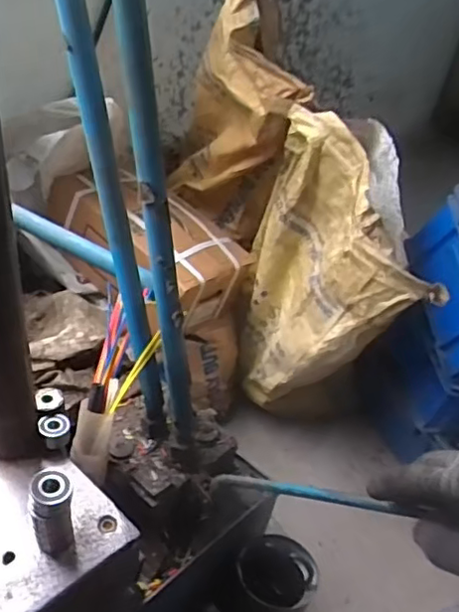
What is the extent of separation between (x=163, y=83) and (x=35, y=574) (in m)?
1.183

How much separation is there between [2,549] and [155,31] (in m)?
1.156

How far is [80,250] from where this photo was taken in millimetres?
789

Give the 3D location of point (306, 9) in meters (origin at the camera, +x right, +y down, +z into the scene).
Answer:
(0.182, -0.751, 1.767)

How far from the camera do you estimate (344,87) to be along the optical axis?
83.04 inches

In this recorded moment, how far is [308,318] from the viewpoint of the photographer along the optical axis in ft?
3.628

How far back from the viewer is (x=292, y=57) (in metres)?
1.832

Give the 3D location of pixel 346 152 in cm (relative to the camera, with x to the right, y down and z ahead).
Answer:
(17.5, -23.3, 105.1)

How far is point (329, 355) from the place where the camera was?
108.7 centimetres

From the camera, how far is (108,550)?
0.571 m

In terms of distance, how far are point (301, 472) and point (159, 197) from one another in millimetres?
844

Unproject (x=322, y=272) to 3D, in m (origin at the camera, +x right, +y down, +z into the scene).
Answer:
(0.147, -0.047, 1.064)

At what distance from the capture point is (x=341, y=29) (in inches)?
77.02

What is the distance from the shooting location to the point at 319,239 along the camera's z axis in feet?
3.715

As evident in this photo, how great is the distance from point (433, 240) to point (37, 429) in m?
0.797

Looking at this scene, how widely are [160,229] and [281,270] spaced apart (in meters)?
0.621

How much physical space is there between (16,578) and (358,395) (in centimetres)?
93.9

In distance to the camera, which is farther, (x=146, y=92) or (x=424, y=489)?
(x=146, y=92)

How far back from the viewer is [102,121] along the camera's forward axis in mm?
593
